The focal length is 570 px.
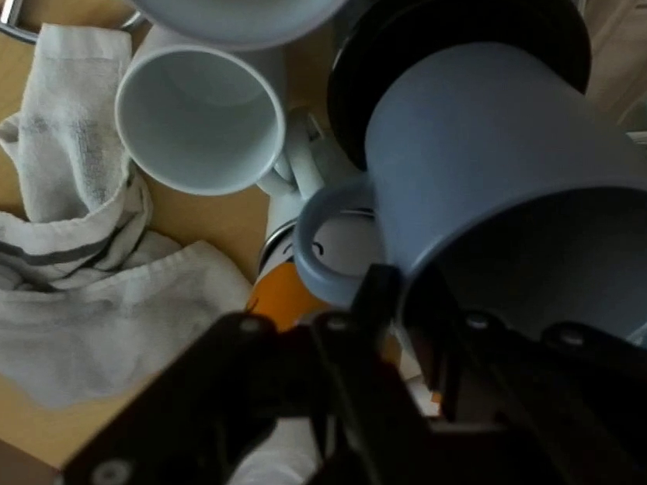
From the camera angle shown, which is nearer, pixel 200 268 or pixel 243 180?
pixel 243 180

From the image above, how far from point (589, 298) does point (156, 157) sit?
0.19m

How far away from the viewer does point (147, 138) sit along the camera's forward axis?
267 millimetres

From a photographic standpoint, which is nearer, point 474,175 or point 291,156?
point 474,175

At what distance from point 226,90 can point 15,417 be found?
0.46 metres

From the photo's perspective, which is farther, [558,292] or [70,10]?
[70,10]

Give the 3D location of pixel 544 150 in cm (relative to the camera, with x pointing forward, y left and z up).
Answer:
(14.2, -5.3, 2.2)

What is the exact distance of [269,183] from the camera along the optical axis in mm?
291

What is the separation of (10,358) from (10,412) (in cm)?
23.1

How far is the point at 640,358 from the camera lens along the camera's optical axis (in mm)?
113

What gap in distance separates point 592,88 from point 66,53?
281 mm

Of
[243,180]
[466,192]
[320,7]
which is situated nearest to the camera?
[466,192]

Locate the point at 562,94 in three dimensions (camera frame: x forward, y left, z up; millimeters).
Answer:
(166, -67, 42)

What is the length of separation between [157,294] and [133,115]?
16.3cm

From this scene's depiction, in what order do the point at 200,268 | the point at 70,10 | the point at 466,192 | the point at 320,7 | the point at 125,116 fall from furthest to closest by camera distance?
the point at 200,268
the point at 70,10
the point at 125,116
the point at 320,7
the point at 466,192

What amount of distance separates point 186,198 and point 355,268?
16.1cm

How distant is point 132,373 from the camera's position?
0.41 meters

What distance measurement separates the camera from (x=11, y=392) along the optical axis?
545mm

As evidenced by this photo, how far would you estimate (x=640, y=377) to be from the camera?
107 mm

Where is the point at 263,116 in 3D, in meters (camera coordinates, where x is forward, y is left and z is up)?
(0.302, 0.032, 0.067)

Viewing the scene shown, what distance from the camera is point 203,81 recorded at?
314 millimetres

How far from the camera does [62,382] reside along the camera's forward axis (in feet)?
1.30

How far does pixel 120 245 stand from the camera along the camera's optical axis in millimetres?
379
